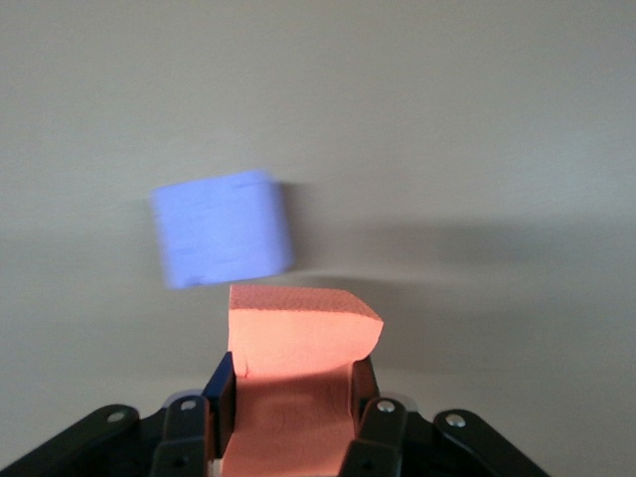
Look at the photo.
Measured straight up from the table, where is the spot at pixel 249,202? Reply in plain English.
Its height is 2.3 inches.
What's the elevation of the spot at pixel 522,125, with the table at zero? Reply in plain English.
Its height is 0.0 inches.
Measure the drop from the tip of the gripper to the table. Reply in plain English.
The tips are 4.4 inches up.
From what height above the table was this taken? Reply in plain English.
The camera is at 10.7 inches.
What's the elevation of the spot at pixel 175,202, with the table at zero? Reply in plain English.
Its height is 2.4 inches.
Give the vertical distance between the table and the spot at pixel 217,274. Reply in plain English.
It's 2.3 inches up.
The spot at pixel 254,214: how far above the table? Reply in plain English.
It's 2.3 inches up.
